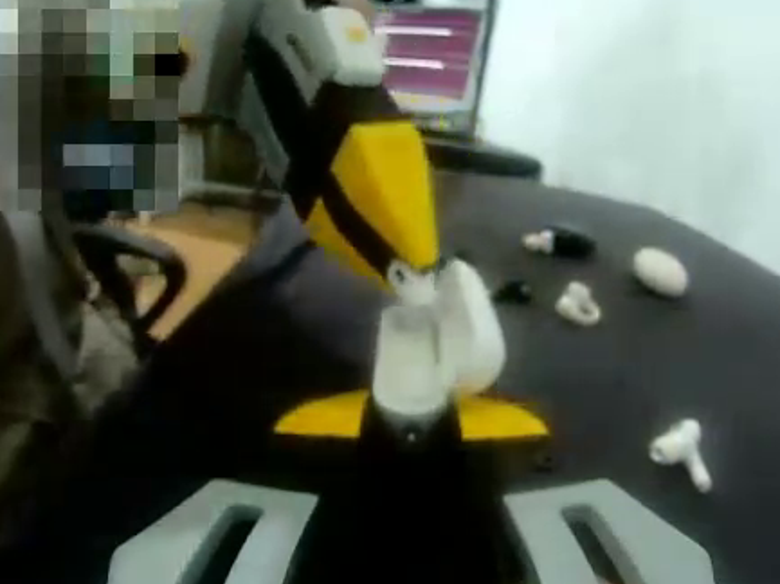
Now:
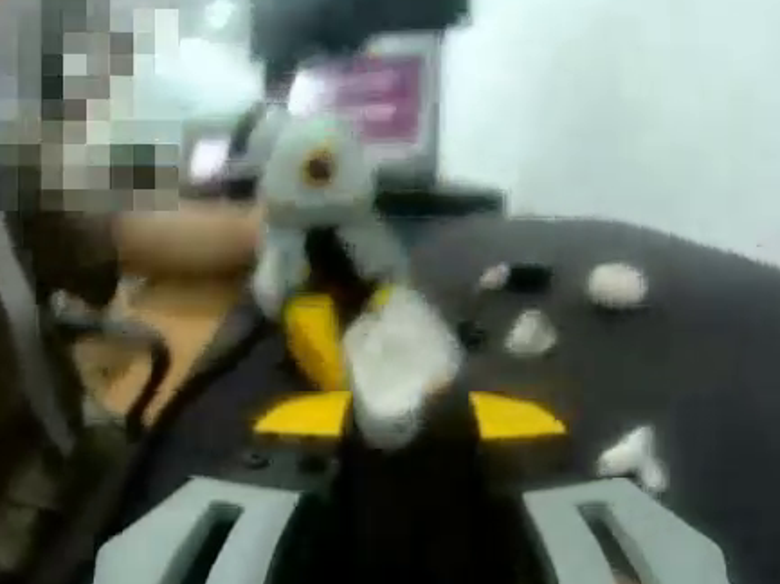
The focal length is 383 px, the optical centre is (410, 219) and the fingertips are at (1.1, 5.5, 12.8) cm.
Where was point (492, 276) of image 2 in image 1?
[535, 241]
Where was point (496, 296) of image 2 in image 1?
[540, 260]
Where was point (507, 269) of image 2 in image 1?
[550, 236]
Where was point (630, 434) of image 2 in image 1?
[680, 424]
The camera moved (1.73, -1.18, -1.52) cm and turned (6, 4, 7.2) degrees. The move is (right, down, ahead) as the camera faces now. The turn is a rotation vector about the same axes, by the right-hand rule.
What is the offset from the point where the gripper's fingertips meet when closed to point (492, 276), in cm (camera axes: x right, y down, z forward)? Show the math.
In image 1: (535, 241)
Lens distortion: too large to triangulate
Estimated depth ~ 35.7 cm
Right of the camera ~ 7.8 cm
Down from the camera ~ 5.4 cm
Offset = (right, down, depth) - fingertips = (7.8, 5.4, 35.7) - (1.1, 5.5, 12.8) = (6.7, -0.1, 22.9) cm
Between the fingers? no
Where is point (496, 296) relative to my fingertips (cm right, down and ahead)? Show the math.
In image 1: (540, 260)
Lens distortion: too large to triangulate
Estimated depth ~ 33.2 cm
Right of the camera ~ 7.7 cm
Down from the camera ~ 6.9 cm
Offset = (right, down, depth) - fingertips = (7.7, 6.9, 33.2) - (1.1, 5.5, 12.8) = (6.6, 1.4, 20.4) cm
Between the fingers? no
